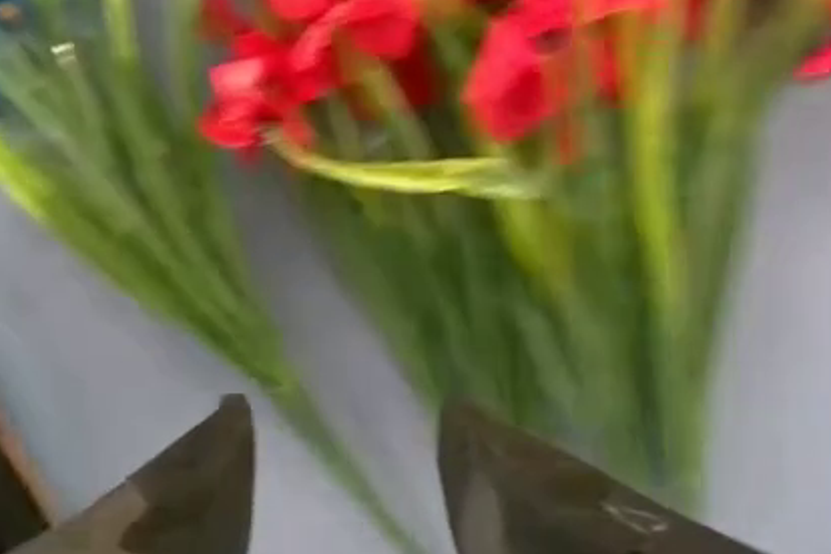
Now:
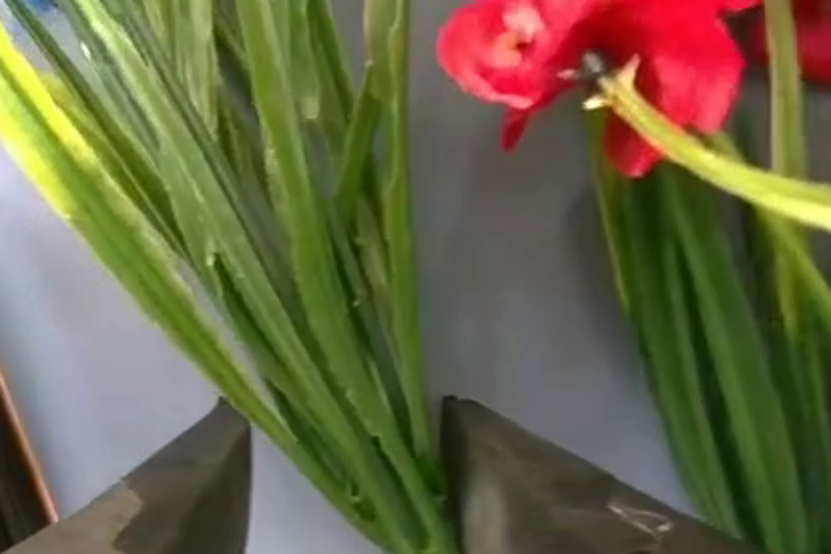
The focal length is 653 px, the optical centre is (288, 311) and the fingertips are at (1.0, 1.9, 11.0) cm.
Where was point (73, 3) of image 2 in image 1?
[21, 116]
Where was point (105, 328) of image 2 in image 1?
[42, 315]
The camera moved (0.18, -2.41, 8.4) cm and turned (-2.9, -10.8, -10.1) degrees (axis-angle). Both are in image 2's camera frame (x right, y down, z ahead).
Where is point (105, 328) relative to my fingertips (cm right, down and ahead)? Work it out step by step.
Match in image 1: (42, 315)
Lens distortion: small
Without the rotation = (42, 315) rotated by (2.9, 10.8, 10.1) degrees = (179, 252)
Disparity in y = 252 − 328 = -76 px
Pixels from centre = 252 − 311 = -59 px
Depth = (focal length × move down − pixels from centre × move ahead) ÷ disparity = (653 × (-2.41) − (-59) × 8.4) ÷ (-76) = (-1573.73 − (-495.6)) ÷ (-76) = -1078.13 ÷ (-76) = 14.2 cm
Right of the camera = (x − centre x) × depth ÷ focal length = (105 − 288) × 14.2 ÷ 653 = -4.0 cm
Down from the camera = (y − centre y) × depth ÷ focal length = (328 − 311) × 14.2 ÷ 653 = 0.4 cm
From the fingertips = (right, down, depth) − fingertips = (-4.0, 0.4, 14.2) − (1.0, 1.9, 11.0) = (-5.0, -1.5, 3.2) cm
Would the fingertips close on that exact spot? no
